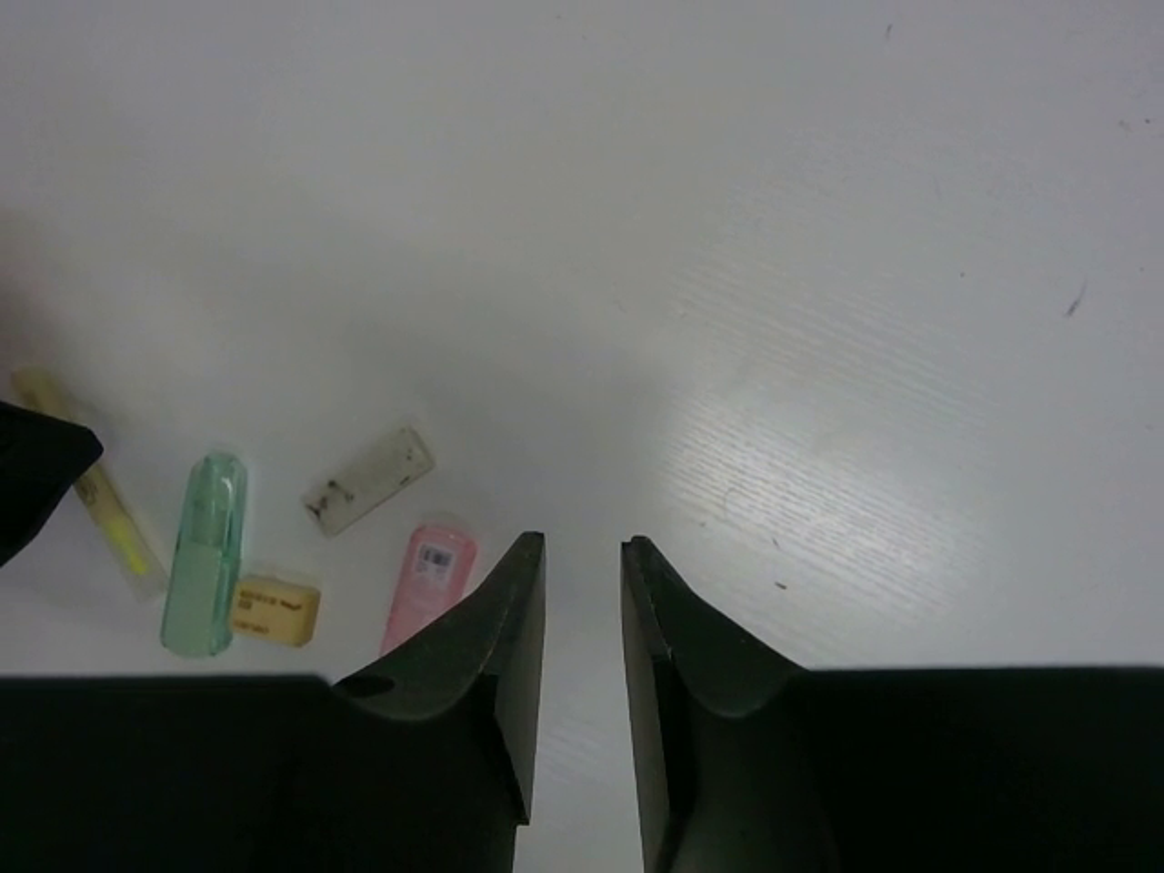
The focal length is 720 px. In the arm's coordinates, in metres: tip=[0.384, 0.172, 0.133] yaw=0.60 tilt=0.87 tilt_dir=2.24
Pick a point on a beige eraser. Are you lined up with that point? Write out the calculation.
Beige eraser: at (277, 610)
Where the gripper would land if lowered straight down: (613, 501)
Gap right in the picture: about -0.138 m
Gap up in the picture: about -0.045 m
Picture right, in the arm's axes = (cos(yaw), sin(yaw)) = (cos(0.60), sin(0.60)) = (0.825, 0.565)
Picture up, in the arm's axes = (-sin(yaw), cos(yaw)) = (-0.565, 0.825)
Move = gap right * picture right + gap up * picture up = -0.138 * (0.825, 0.565) + (-0.045) * (-0.565, 0.825) = (-0.088, -0.115) m
Goal = tip + move = (0.384, 0.172) + (-0.088, -0.115) = (0.296, 0.057) m
Distance to move = sqrt((-0.088)^2 + (-0.115)^2) = 0.145 m
Lined up (within 0.02 m)? 0.145 >= 0.02, so no
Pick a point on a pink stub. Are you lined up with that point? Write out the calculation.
Pink stub: at (439, 559)
Where the gripper would land if lowered straight down: (613, 501)
Gap right in the picture: about -0.070 m
Gap up in the picture: about -0.022 m
Picture right, in the arm's axes = (cos(yaw), sin(yaw)) = (cos(0.60), sin(0.60)) = (0.825, 0.565)
Picture up, in the arm's axes = (-sin(yaw), cos(yaw)) = (-0.565, 0.825)
Move = gap right * picture right + gap up * picture up = -0.070 * (0.825, 0.565) + (-0.022) * (-0.565, 0.825) = (-0.045, -0.058) m
Goal = tip + move = (0.384, 0.172) + (-0.045, -0.058) = (0.339, 0.114) m
Distance to move = sqrt((-0.045)^2 + (-0.058)^2) = 0.073 m
Lined up (within 0.02 m)? 0.073 >= 0.02, so no
